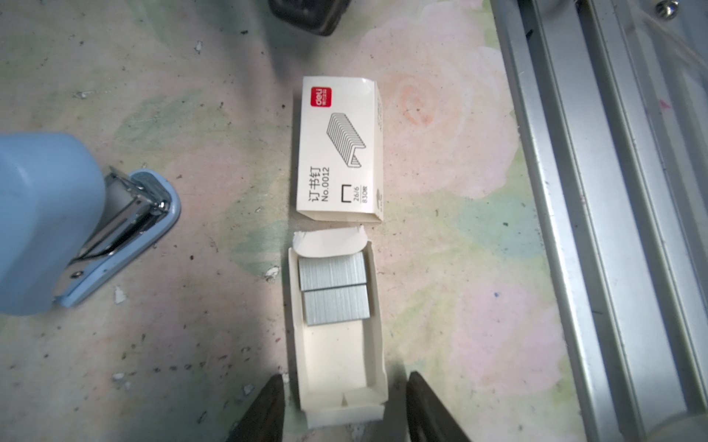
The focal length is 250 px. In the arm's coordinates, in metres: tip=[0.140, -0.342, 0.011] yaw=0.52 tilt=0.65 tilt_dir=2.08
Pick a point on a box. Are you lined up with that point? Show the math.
Box: at (343, 384)
Where the gripper would land, going straight down: (341, 380)
Error right in the picture ≈ 0.000 m
Error up in the picture ≈ -0.001 m
Picture right, in the arm's axes = (cos(yaw), sin(yaw)) = (cos(0.52), sin(0.52)) = (0.868, 0.497)
Picture up, in the arm's axes = (-sin(yaw), cos(yaw)) = (-0.497, 0.868)
Move = error right · picture right + error up · picture up = 0.000 · (0.868, 0.497) + (-0.001) · (-0.497, 0.868) = (0.000, -0.001) m
Goal = tip + move = (0.140, -0.342) + (0.000, -0.001) = (0.140, -0.343) m
Distance to move = √(0.000² + (-0.001)²) = 0.001 m
Lined up (within 0.02 m)? 0.001 < 0.02, so yes
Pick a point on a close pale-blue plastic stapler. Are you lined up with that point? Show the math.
Close pale-blue plastic stapler: at (79, 220)
Where the gripper would land, going straight down: (341, 380)
Error right in the picture ≈ -0.080 m
Error up in the picture ≈ 0.053 m
Picture right, in the arm's axes = (cos(yaw), sin(yaw)) = (cos(0.52), sin(0.52)) = (0.868, 0.497)
Picture up, in the arm's axes = (-sin(yaw), cos(yaw)) = (-0.497, 0.868)
Move = error right · picture right + error up · picture up = -0.080 · (0.868, 0.497) + 0.053 · (-0.497, 0.868) = (-0.096, 0.006) m
Goal = tip + move = (0.140, -0.342) + (-0.096, 0.006) = (0.044, -0.336) m
Distance to move = √((-0.096)² + 0.006²) = 0.096 m
Lined up (within 0.02 m)? 0.096 ≥ 0.02, so no
